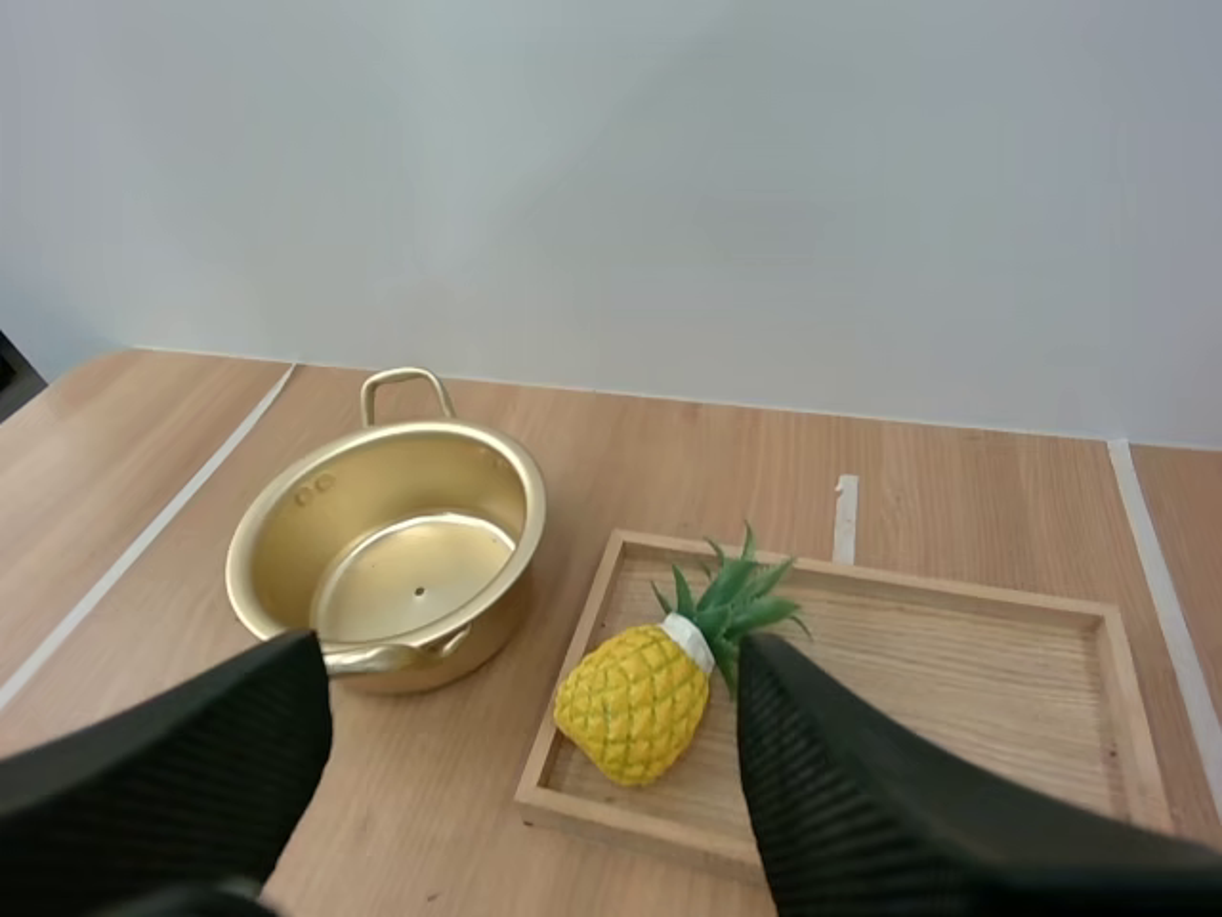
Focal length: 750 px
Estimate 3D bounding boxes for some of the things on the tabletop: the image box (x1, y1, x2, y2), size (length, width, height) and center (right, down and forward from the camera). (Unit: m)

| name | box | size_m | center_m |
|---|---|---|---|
| gold metal pot | [225, 369, 546, 692] | [0.159, 0.157, 0.089] | [-0.112, 0.053, 0.405] |

